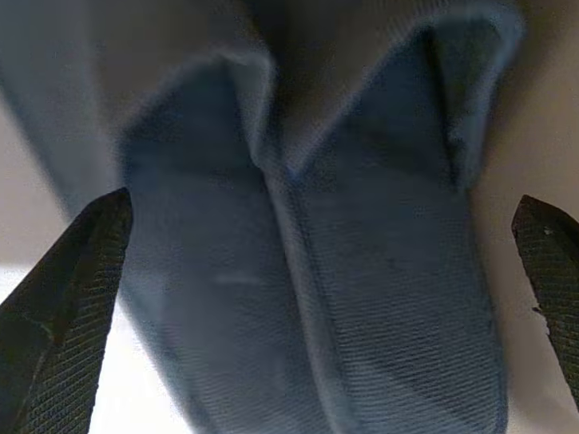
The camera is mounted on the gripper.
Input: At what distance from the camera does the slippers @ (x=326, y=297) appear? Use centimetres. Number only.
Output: 18.7
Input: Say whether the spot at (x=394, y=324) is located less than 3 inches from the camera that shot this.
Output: no
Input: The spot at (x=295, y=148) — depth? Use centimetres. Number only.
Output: 19.0
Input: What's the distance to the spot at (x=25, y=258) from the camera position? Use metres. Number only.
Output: 0.187
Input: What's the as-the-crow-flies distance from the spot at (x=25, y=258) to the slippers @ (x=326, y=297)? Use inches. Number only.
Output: 4.4
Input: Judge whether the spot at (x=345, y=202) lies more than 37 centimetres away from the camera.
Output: no
